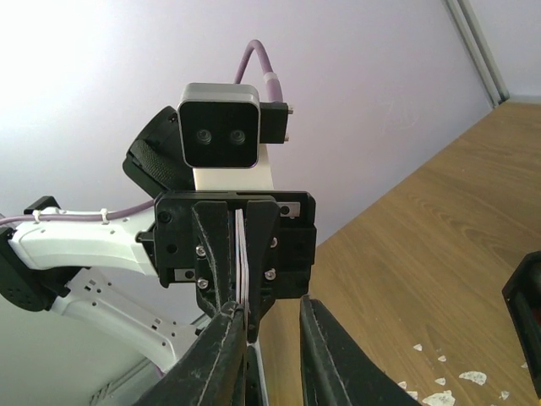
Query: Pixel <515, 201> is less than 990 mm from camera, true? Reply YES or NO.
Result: YES
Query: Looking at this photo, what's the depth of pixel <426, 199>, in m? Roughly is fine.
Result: 0.63 m
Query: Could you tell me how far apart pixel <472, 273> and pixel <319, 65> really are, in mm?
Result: 474 mm
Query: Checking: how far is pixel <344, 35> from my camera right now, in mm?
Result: 660 mm
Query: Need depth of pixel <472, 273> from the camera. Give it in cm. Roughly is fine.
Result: 45 cm
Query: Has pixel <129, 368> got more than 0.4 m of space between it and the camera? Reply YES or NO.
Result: YES
